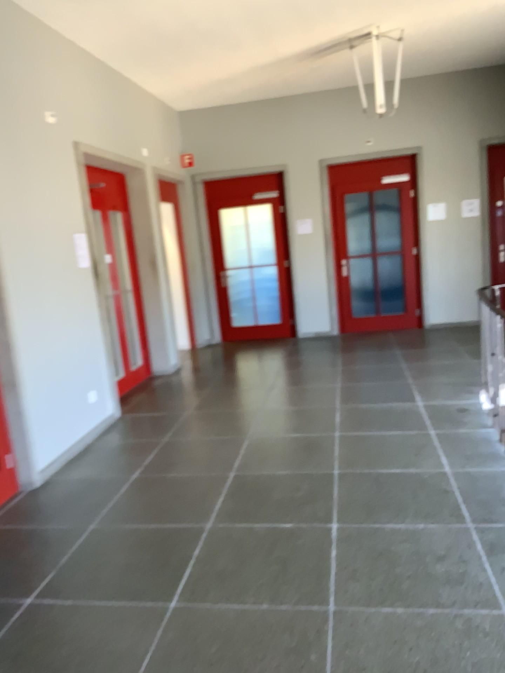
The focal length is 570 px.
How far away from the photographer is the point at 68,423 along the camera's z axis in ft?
14.4

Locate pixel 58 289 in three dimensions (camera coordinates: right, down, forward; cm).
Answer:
(-152, -31, 444)

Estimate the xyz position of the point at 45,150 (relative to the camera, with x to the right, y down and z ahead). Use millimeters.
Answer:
(-1589, -1379, 4359)

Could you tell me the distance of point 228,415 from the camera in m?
4.97

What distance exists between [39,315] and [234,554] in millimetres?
2333

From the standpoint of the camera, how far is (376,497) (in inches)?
127

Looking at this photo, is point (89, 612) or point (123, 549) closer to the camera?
point (89, 612)

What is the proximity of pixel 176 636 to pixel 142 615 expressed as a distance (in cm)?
22

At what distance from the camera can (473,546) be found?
8.79 feet

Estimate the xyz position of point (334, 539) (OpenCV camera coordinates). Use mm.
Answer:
(414, 1051, 2836)

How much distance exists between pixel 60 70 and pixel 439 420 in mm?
4210

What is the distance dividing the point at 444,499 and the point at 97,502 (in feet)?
6.74

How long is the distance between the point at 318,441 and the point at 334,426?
33cm

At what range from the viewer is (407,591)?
2393 millimetres

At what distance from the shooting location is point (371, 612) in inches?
89.9

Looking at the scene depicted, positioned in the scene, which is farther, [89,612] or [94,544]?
[94,544]

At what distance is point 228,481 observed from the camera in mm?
3625

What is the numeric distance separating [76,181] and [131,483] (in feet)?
8.84

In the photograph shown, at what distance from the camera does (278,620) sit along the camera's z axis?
7.51 ft

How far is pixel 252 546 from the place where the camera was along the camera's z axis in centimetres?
283
